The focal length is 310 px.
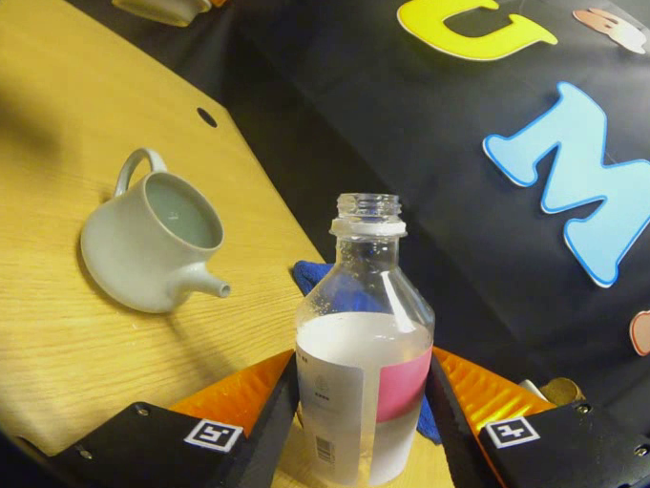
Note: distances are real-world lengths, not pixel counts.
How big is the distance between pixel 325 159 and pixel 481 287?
1.174 feet

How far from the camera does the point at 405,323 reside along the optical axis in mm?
106

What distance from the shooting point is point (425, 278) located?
45.9 cm

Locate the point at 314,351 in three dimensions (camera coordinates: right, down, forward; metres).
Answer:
(-0.005, 0.045, 0.108)

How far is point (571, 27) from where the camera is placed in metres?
0.354

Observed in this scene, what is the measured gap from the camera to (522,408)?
2.94 inches

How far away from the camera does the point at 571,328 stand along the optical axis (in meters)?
0.364

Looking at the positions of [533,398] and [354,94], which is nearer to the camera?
[533,398]

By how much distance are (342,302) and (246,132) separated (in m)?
0.587

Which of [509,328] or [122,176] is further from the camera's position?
[509,328]

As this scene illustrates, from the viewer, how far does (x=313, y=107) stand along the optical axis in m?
0.529

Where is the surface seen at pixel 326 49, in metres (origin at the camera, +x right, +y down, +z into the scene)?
(-0.009, -0.460, 0.522)

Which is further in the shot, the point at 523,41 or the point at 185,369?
the point at 523,41

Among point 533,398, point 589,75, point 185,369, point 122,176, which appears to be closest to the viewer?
point 533,398

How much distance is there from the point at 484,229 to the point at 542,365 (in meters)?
0.290

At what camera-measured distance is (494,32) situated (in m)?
0.407

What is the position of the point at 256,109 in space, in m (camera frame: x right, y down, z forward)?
(-0.154, -0.319, 0.584)

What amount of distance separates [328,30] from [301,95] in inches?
8.24

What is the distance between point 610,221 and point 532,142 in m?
0.210

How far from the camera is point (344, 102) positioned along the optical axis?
0.506m

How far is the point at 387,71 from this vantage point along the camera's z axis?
0.480 metres

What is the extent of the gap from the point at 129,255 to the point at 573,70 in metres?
0.754

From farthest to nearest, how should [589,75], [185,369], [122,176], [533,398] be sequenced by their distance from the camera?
[589,75] → [122,176] → [185,369] → [533,398]
